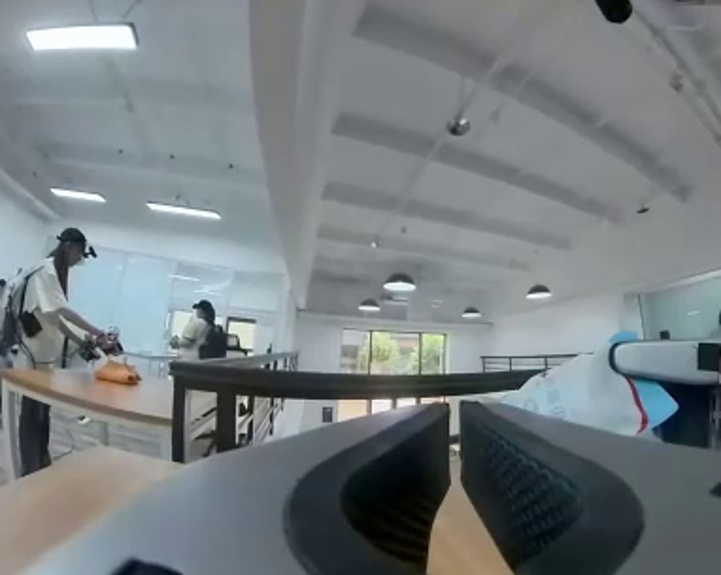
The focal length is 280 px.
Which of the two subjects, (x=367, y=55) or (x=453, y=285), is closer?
(x=367, y=55)

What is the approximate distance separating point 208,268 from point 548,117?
5.827 m

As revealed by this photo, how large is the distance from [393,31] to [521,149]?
7.658 ft

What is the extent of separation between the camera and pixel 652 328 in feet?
13.215

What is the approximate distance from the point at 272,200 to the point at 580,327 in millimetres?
6258

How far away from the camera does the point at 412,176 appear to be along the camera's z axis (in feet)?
13.585

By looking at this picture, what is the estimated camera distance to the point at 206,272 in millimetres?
5343

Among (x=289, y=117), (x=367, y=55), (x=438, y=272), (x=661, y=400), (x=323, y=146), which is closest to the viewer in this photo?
(x=661, y=400)

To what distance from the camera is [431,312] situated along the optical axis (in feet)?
22.087

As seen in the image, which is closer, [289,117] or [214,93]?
[289,117]

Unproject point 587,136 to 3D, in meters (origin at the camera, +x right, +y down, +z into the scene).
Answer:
(2.497, -1.759, 2.275)

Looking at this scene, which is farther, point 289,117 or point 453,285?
point 453,285

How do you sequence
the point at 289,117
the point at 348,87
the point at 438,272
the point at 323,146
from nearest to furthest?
the point at 289,117
the point at 348,87
the point at 323,146
the point at 438,272

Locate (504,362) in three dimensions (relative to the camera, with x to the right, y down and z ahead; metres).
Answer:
(3.282, 1.878, 6.054)

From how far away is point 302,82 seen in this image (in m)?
1.206

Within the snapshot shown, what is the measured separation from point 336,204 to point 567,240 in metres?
5.172

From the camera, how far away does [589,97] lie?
6.373 feet

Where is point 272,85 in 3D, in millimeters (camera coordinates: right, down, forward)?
(-444, -867, 1138)

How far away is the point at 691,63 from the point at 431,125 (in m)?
2.922

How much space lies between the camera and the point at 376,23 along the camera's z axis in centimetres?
189.2

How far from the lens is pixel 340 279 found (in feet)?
24.120

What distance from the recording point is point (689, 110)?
1.266 meters

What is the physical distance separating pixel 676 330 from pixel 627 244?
2.192m
